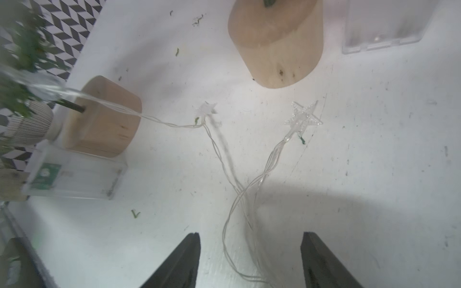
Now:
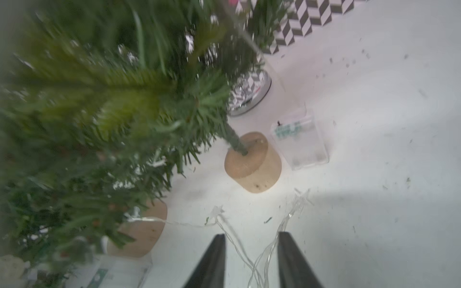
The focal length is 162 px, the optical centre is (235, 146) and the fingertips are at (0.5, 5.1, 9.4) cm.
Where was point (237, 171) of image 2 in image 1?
[252, 35]
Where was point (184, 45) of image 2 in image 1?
out of view
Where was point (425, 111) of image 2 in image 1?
out of view
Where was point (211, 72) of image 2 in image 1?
out of view
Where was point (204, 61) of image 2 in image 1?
out of view
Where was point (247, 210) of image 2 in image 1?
[257, 112]
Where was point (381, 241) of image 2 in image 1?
out of view
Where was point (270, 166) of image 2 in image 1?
[313, 33]
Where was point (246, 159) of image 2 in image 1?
[272, 13]
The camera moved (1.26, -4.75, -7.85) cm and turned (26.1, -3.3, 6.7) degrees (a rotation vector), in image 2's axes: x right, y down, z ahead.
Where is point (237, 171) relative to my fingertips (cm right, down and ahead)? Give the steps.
Same point in image 1: (252, 35)
Lens distortion: small, but non-square pixels can throw off triangulation
Estimated depth ≈ 21.9 cm
Right of the camera ≈ 0.3 cm
Down from the camera ≈ 3.1 cm
Offset = (right, down, depth) − fingertips = (0.3, 3.1, 21.9) − (0.5, 5.1, 9.4) = (-0.2, -2.0, 12.5) cm
Is that point where the fingertips would close? no
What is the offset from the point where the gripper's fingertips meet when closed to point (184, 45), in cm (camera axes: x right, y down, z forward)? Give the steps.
Same point in image 1: out of view, so can't triangulate
Estimated depth ≈ 9.7 cm
Right of the camera ≈ -3.1 cm
Down from the camera ≈ -5.7 cm
Offset = (right, down, depth) − fingertips = (-3.1, -5.7, 9.7) − (0.5, 5.1, 9.4) = (-3.6, -10.8, 0.3) cm
Is that point where the fingertips would close? no
